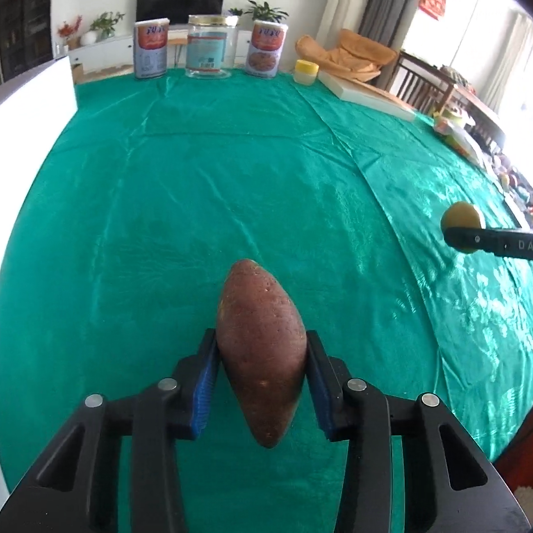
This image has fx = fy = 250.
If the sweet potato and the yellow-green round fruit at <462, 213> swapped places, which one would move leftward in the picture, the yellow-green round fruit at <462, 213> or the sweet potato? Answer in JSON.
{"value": "the yellow-green round fruit"}

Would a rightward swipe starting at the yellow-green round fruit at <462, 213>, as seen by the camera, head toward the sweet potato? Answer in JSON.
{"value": "no"}

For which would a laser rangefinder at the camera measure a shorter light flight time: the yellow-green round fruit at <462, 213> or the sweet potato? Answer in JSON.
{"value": "the sweet potato"}

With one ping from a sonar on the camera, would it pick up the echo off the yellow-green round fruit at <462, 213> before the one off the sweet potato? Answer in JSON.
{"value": "no"}

